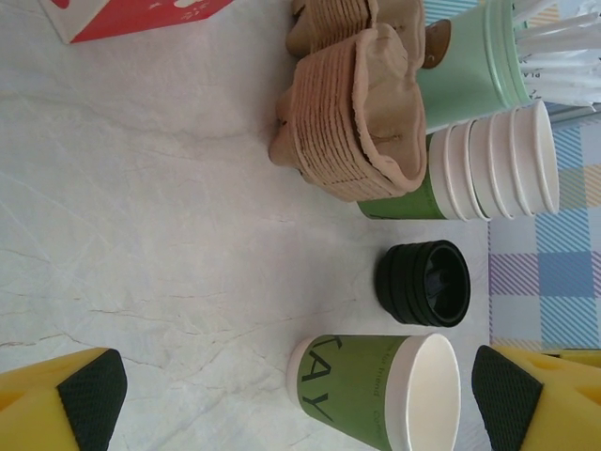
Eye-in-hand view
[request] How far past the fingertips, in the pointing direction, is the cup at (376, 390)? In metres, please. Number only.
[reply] 0.094
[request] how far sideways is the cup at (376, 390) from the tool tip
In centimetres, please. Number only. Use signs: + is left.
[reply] -5.0
